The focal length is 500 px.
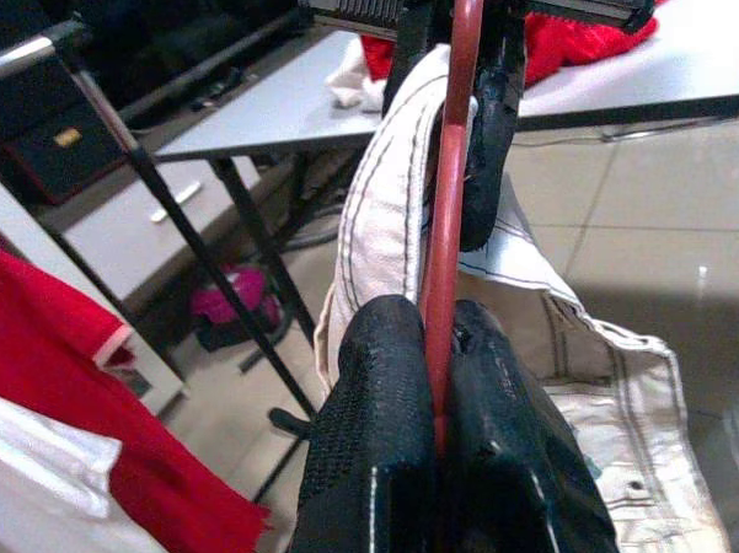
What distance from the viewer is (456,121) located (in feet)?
0.289

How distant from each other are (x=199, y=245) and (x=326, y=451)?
812 mm

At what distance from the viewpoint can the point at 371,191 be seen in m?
0.114

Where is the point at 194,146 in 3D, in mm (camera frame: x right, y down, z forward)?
(-270, -200, 772)

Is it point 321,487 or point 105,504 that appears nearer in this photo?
point 321,487

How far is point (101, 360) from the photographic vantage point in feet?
1.700

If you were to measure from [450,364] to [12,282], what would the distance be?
55.8cm

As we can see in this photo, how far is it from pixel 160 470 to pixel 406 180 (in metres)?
0.691

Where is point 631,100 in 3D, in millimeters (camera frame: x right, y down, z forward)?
(224, -151, 418)

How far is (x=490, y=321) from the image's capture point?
8.0cm

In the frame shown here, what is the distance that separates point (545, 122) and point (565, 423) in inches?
17.59

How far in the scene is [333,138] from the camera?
0.599 m

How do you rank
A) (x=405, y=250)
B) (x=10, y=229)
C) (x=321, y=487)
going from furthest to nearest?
(x=10, y=229) → (x=405, y=250) → (x=321, y=487)

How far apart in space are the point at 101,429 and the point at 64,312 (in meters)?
0.167

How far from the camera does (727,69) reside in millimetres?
401

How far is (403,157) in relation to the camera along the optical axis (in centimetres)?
11.0

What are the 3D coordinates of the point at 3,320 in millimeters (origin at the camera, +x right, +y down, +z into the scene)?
(-378, 45, 516)

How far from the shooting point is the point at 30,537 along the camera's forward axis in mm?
560

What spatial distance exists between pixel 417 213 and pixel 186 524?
769mm

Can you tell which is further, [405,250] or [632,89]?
[632,89]

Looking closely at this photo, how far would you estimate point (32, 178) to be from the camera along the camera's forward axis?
1060 mm

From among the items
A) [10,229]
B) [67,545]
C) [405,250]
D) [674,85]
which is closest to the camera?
[405,250]

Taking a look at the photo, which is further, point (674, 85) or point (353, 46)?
point (353, 46)
